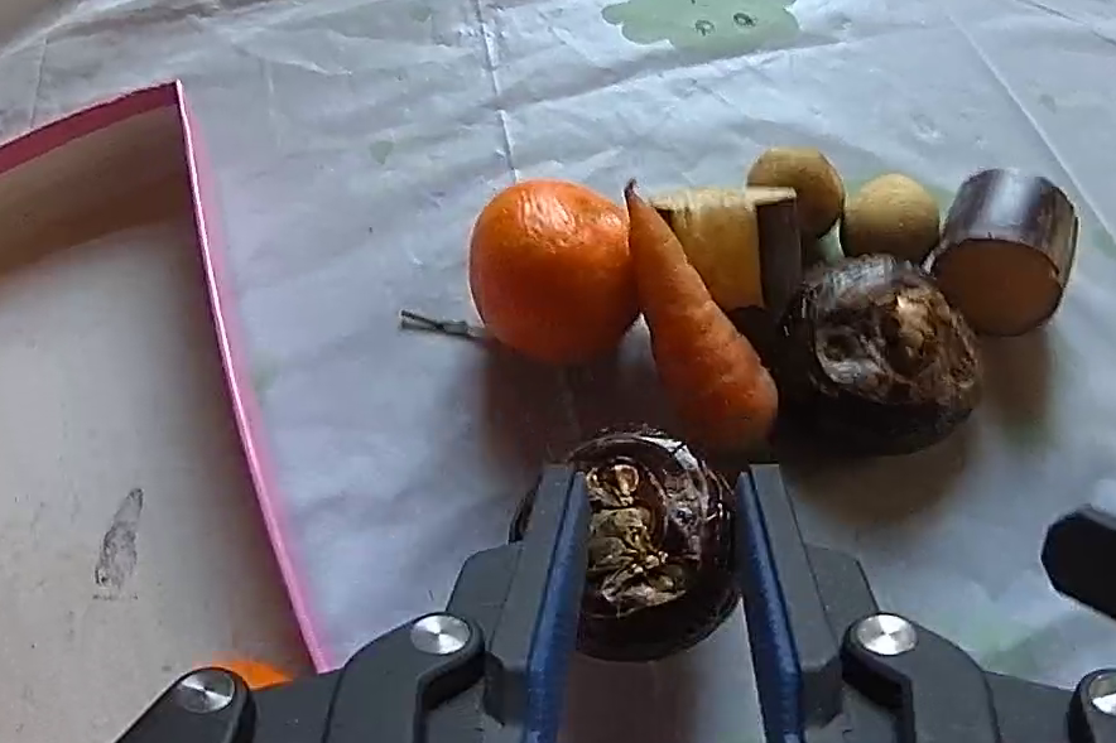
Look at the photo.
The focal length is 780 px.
breadth of the orange near (547,256) (cm): 3.3
3D distance between the orange near (547,256) and the shallow pink-rimmed white tray near (34,427) (cm): 13.7
